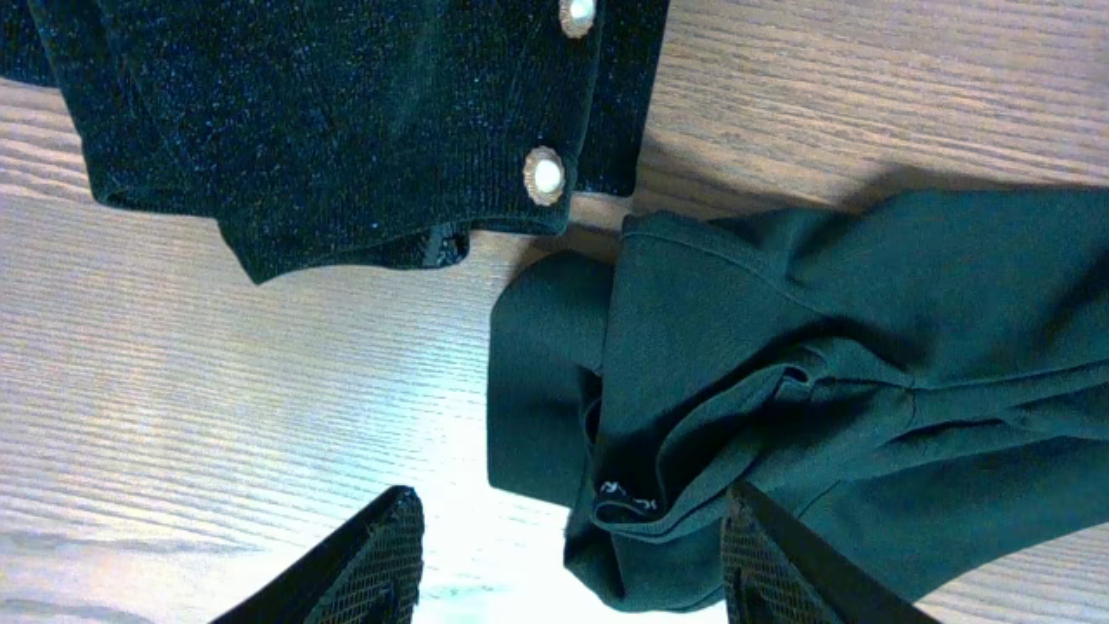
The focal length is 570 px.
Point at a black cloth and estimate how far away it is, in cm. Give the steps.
Position in the image: (330, 122)
Edges: (84, 140), (640, 140)
Apparent size = 640 − 84 = 556 px
Physical size ≈ 25.5 cm
Depth = focal length × physical size / apparent size = 570 × 25.5 / 556 = 26.1 cm
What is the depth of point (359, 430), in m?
0.310
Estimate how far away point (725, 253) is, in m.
0.244
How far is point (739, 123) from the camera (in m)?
0.291
